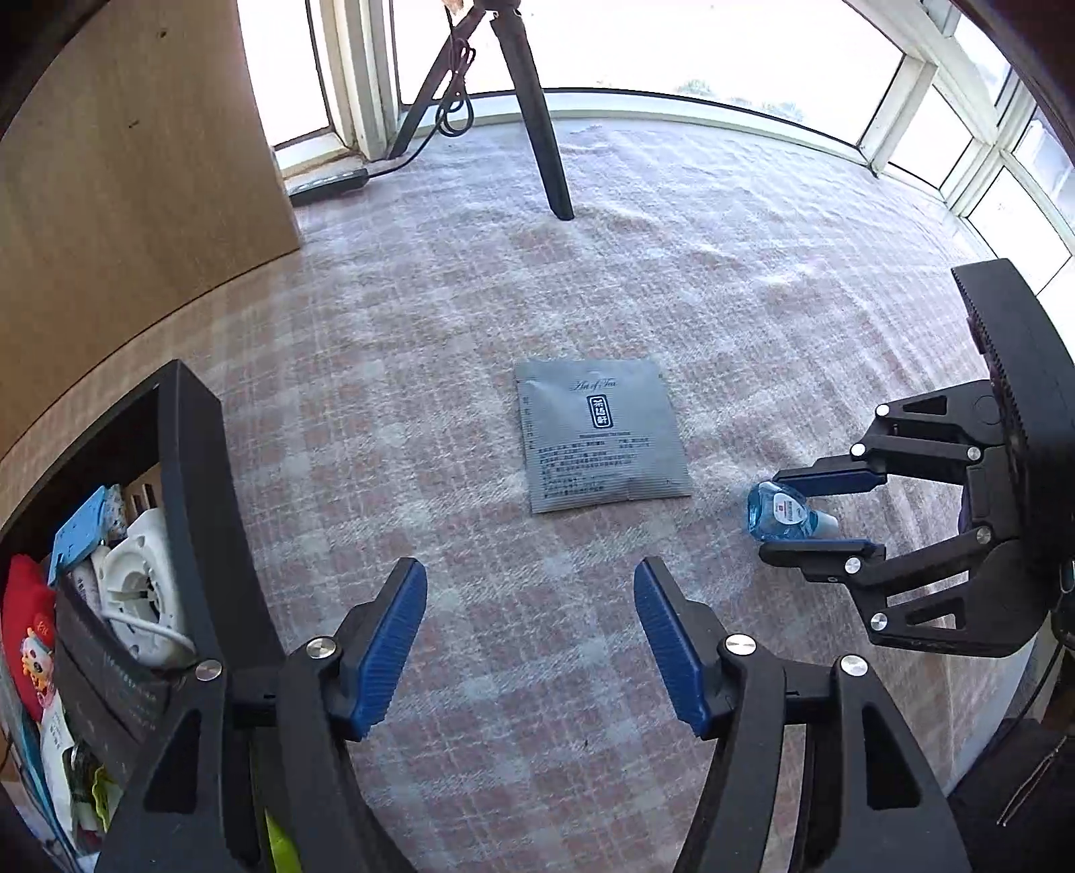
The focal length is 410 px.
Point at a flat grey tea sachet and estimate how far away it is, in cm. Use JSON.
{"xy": [601, 436], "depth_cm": 17.8}
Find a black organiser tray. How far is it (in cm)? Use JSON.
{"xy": [195, 483], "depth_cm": 12.9}
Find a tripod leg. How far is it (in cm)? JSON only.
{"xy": [537, 121], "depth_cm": 19.9}
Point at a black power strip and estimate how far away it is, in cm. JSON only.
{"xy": [329, 185], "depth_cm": 23.9}
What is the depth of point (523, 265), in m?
0.227
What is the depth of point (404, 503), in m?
0.171
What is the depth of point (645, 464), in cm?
17.5
